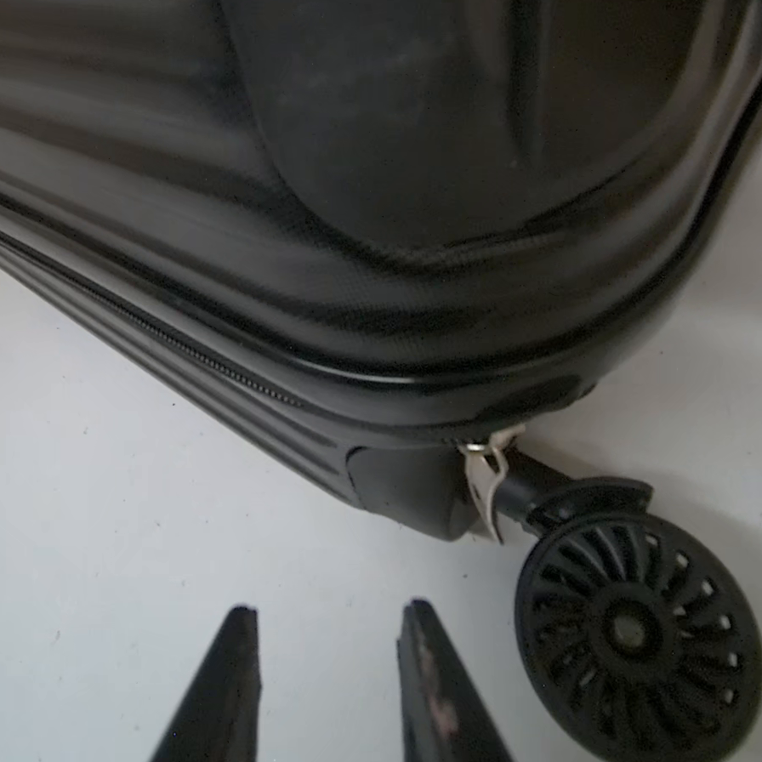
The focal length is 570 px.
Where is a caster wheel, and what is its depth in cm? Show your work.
Location: (637, 632)
Edge pixels: (539, 694), (741, 593)
Apparent size = sqrt((741 - 539)^2 + (694 - 593)^2) = 226 px
Actual size ≈ 5.7 cm
Distance = focal length * actual size / apparent size = 570 * 5.7 / 226 = 14.4 cm
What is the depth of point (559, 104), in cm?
6.5
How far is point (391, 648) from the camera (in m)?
0.179
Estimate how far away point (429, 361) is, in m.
0.098
